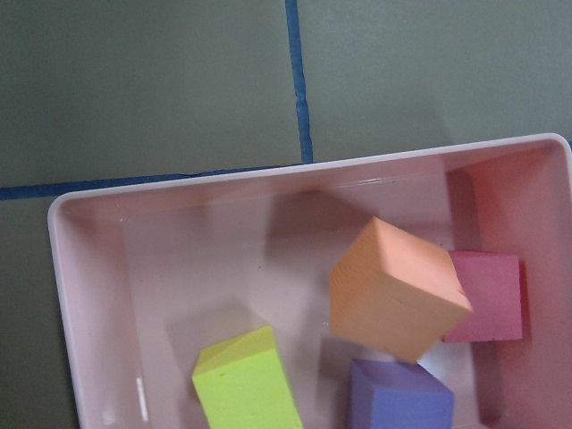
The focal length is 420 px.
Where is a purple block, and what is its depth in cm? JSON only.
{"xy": [396, 395], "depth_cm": 29.6}
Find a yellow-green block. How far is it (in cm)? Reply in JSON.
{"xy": [239, 375], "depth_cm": 28.7}
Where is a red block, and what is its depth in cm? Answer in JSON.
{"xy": [489, 277], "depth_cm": 30.6}
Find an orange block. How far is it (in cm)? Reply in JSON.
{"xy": [398, 297], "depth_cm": 27.8}
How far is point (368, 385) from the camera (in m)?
0.307
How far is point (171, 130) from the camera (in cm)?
34.5
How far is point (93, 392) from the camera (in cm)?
25.3
